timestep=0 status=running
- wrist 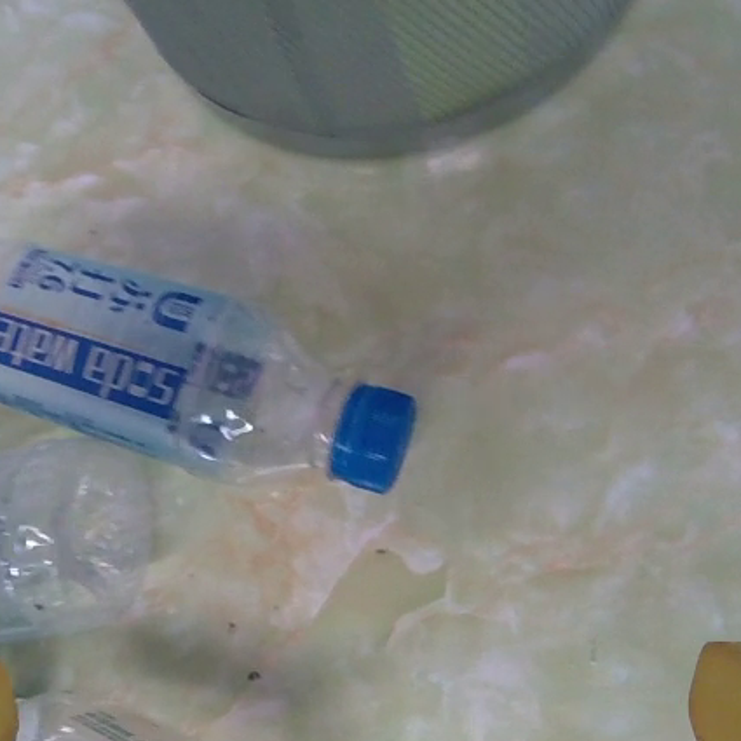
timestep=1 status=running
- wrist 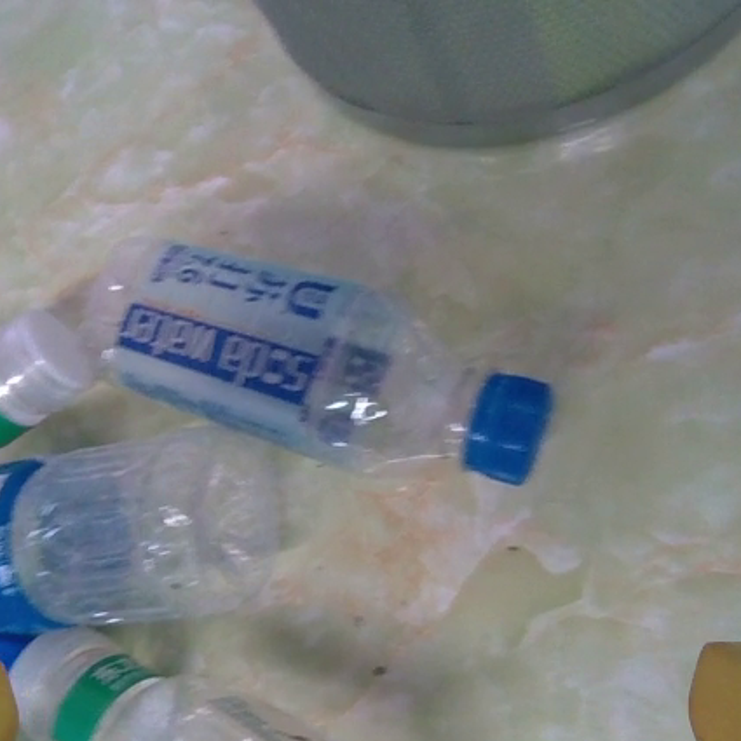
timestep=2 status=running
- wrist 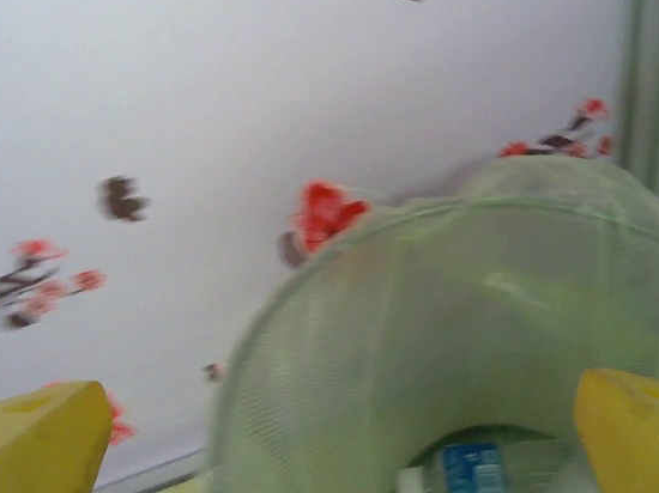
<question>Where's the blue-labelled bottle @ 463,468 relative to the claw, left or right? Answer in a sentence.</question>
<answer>Compared with the jaws, the blue-labelled bottle @ 463,468 is off to the right.</answer>
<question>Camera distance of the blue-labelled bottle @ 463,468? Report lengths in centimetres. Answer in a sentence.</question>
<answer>The distance between the lens and the blue-labelled bottle @ 463,468 is 40.7 cm.</answer>
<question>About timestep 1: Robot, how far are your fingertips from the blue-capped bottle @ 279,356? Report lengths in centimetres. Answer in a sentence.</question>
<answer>The distance from the fingertips to the blue-capped bottle @ 279,356 is 12.8 cm.</answer>
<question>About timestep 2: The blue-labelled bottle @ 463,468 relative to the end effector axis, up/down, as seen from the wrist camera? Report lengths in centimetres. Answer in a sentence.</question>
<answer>The up/down offset of the blue-labelled bottle @ 463,468 from the tool axis, in the end effector's frame, is 30.0 cm down.</answer>
